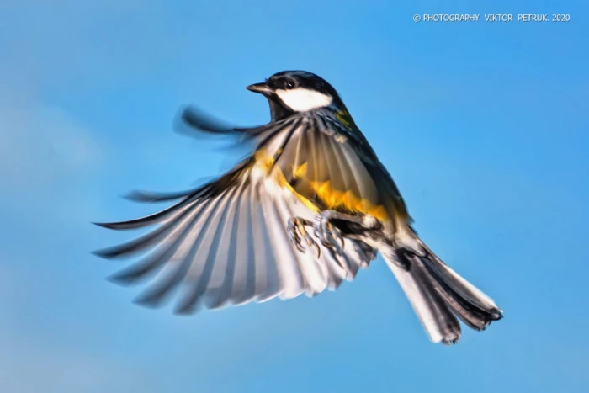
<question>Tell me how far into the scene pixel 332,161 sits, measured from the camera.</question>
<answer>367 mm.</answer>
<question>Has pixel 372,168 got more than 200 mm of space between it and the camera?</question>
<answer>Yes.</answer>
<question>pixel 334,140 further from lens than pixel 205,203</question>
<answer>No.</answer>
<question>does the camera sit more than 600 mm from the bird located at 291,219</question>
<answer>No.</answer>
